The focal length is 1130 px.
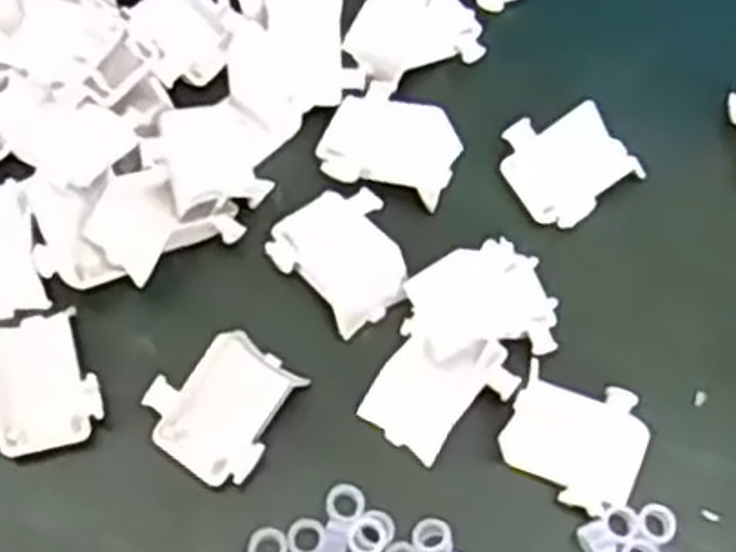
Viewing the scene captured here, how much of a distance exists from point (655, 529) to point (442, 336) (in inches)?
2.56

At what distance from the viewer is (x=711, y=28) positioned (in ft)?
1.030

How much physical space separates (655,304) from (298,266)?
0.294 ft

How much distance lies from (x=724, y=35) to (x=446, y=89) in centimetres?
8.1

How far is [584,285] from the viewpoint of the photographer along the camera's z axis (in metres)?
0.283

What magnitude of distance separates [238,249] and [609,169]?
0.096m

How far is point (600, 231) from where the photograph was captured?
0.951 feet

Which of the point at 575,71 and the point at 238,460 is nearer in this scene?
the point at 238,460

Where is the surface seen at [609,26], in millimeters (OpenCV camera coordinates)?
(67, -70, 313)

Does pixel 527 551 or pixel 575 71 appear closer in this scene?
pixel 527 551

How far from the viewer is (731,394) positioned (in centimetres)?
27.4

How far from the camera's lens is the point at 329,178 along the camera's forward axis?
0.289 meters

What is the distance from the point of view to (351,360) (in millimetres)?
274

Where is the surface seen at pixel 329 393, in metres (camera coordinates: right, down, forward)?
(-0.009, 0.028, 0.271)

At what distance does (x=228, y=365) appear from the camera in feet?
0.854

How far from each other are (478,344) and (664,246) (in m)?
0.059

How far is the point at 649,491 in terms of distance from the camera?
26.3 centimetres

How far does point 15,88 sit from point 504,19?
0.131m

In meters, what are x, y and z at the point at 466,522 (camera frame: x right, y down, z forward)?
(0.022, 0.056, 0.258)

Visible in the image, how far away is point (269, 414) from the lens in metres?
0.259

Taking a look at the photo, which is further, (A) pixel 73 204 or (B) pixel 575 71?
(B) pixel 575 71
